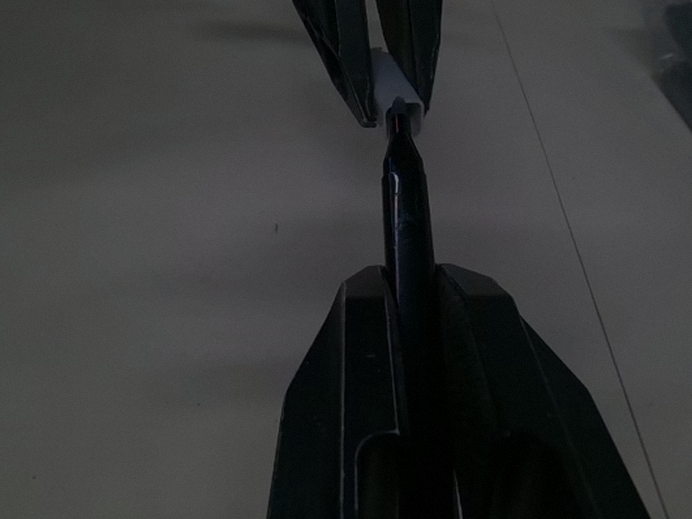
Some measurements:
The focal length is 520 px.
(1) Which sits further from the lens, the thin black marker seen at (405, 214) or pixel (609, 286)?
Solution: Checking pixel (609, 286) against the thin black marker seen at (405, 214), the farther from the camera turns out to be pixel (609, 286).
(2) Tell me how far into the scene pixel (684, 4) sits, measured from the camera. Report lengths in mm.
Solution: Pixel (684, 4) appears at a camera distance of 293 mm.
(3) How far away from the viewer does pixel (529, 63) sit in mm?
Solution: In this image, the depth of pixel (529, 63) is roughly 326 mm.
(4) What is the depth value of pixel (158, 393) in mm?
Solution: The camera is separated from pixel (158, 393) by 165 mm.
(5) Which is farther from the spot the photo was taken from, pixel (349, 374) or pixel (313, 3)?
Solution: Comparing pixel (349, 374) with pixel (313, 3), the object at greater depth is pixel (313, 3).
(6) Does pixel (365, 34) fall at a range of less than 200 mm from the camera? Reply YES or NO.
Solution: YES.
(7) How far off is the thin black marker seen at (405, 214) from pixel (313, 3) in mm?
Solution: From pixel (313, 3) to the thin black marker seen at (405, 214) it is 63 mm.
